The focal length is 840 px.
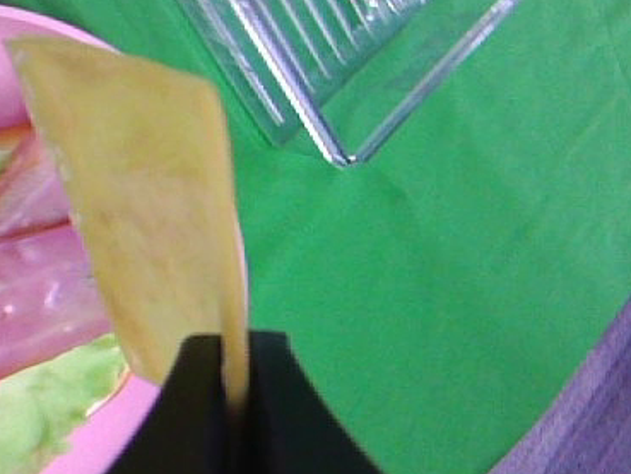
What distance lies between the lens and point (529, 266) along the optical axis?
466 mm

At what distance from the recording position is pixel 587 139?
1.606 ft

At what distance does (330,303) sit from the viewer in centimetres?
38.0

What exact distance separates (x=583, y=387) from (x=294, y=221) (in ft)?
4.414

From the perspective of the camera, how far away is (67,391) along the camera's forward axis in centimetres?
27.7

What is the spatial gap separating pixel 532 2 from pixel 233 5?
0.211 metres

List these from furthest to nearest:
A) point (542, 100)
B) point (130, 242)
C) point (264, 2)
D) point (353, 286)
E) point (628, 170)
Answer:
point (628, 170)
point (542, 100)
point (353, 286)
point (264, 2)
point (130, 242)

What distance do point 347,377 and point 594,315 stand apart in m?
0.184

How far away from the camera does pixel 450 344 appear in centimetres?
43.2

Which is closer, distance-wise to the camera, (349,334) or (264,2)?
(264,2)

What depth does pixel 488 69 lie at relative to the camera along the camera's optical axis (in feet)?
1.421

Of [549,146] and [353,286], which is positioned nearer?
[353,286]

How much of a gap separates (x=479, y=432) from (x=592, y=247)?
12.8 centimetres

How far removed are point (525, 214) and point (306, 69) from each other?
163 millimetres

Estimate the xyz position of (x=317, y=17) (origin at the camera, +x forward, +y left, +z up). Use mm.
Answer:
(361, -1, 95)

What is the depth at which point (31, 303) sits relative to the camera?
25.7 cm

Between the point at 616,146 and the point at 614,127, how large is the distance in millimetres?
11

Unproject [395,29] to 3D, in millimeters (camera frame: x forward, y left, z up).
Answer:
(388, -37, 95)

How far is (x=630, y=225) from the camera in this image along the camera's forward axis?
1.707ft

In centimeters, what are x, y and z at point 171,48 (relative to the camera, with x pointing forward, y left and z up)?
(31.8, 5.5, 7.3)

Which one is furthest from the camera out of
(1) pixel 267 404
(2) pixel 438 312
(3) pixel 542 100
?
(3) pixel 542 100

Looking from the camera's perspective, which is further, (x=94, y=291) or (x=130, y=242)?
(x=94, y=291)

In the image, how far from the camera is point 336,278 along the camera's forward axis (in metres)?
0.381
